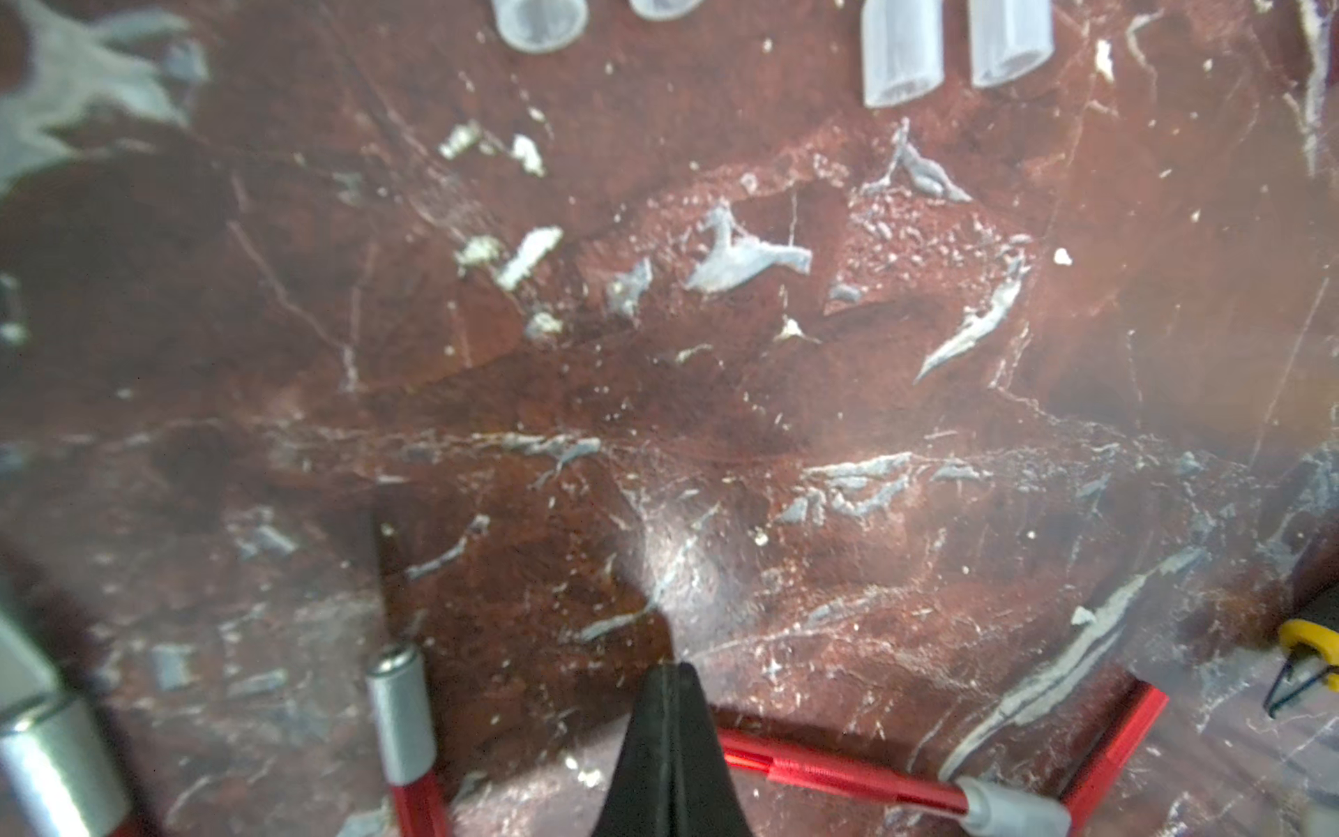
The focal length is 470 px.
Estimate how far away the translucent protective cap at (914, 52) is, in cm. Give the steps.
Real span: about 1.3 cm
Opposite edges: (862, 53), (943, 52)
Apparent span = sqrt((943 - 862)^2 + (53 - 52)^2) = 81 px
Depth = focal length * real span / apparent span = 470 * 1.3 / 81 = 7.5 cm
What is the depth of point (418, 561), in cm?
8.1
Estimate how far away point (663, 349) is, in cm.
8.7
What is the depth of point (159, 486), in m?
0.068
